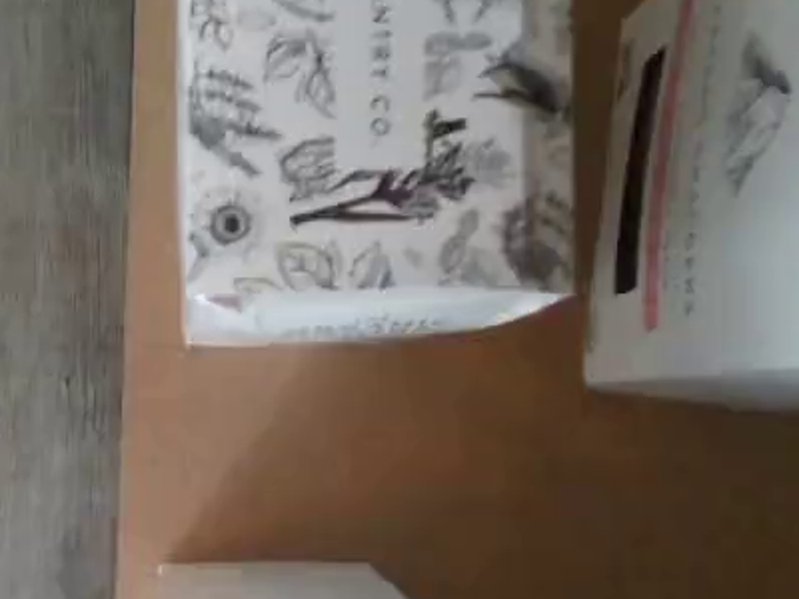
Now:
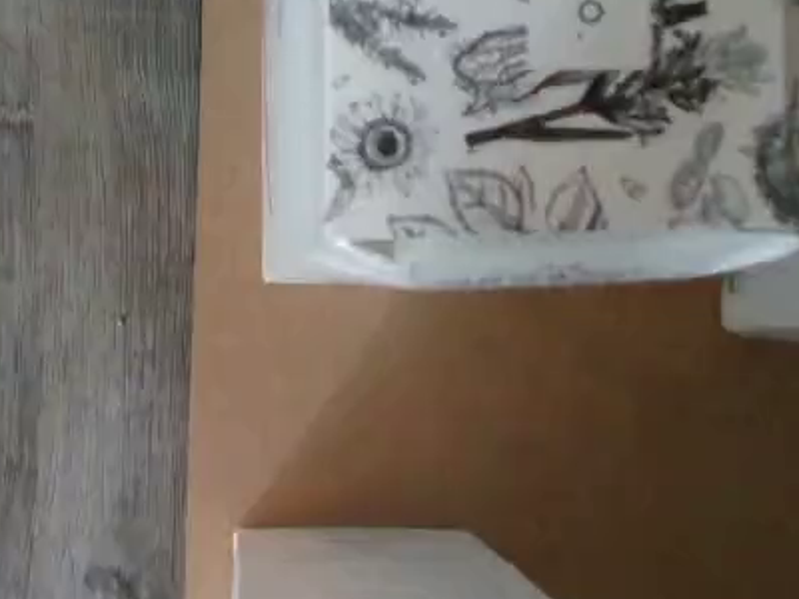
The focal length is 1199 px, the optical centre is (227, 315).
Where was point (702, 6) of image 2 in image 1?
[461, 123]
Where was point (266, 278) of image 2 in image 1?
[187, 341]
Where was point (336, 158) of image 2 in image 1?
[194, 234]
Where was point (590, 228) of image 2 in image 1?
[382, 287]
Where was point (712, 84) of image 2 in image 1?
[469, 180]
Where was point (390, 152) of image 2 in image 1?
[234, 230]
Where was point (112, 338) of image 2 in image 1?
[56, 398]
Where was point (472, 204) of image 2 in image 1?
[296, 269]
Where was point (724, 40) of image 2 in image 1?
[478, 148]
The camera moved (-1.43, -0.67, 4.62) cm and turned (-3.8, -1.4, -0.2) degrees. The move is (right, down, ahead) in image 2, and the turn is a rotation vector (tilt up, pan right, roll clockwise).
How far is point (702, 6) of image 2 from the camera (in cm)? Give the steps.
Match in image 1: (461, 123)
Lens distortion: small
Without the rotation = (461, 123) rotated by (3.8, 1.4, 0.2) degrees = (496, 40)
Disparity in x = 496 - 702 = -206 px
Pixels from centre = 496 - 227 = 269 px
Depth = (focal length * move right - pixels from centre * move ahead) / disparity = (1199 * (-1.43) - 269 * 4.62) / (-206) = (-1714.57 - 1242.78) / (-206) = -2957.35 / (-206) = 14.4 cm
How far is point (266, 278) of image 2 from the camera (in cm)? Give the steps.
Match in image 1: (187, 341)
Lens distortion: small
Without the rotation = (187, 341) rotated by (3.8, 1.4, 0.2) degrees = (216, 261)
Disparity in x = 216 - 266 = -50 px
Pixels from centre = 216 - 227 = -11 px
Depth = (focal length * move right - pixels from centre * move ahead) / disparity = (1199 * (-1.43) - (-11) * 4.62) / (-50) = (-1714.57 - (-50.82)) / (-50) = -1663.75 / (-50) = 33.3 cm
